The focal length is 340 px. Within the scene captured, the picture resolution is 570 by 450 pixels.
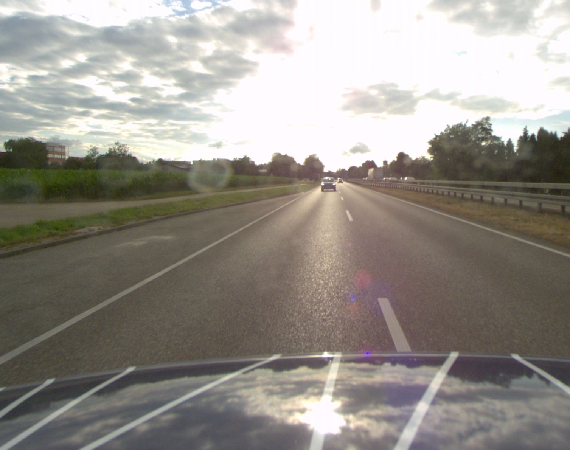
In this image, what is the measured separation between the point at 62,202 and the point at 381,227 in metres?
17.8

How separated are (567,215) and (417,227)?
5.85 meters

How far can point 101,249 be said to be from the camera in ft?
31.4

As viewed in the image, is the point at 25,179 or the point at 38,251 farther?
the point at 25,179

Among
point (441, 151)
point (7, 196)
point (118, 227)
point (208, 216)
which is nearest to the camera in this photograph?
point (118, 227)

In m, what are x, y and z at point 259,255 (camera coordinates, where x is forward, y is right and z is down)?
(7.95, -0.48, 0.64)

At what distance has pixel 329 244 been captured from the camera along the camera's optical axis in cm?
861

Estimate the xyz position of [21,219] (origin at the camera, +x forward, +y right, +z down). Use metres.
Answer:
(13.99, -9.13, -0.32)

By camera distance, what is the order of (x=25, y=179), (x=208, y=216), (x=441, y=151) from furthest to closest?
(x=441, y=151)
(x=25, y=179)
(x=208, y=216)

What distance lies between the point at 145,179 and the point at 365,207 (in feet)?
56.5

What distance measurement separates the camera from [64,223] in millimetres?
12194

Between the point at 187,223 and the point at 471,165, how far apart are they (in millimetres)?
46030

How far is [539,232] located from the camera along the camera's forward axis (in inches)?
315

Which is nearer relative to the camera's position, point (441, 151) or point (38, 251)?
point (38, 251)

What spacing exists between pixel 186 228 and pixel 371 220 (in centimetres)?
663

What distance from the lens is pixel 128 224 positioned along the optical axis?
12976mm

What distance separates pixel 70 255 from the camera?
8.87 m

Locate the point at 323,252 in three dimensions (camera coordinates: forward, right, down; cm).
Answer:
(786, 93, 59)

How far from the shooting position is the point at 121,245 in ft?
32.4

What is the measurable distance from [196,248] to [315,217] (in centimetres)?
627

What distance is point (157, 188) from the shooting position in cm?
2725

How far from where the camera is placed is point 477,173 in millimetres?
45155

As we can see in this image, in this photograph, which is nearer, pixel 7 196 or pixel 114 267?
pixel 114 267
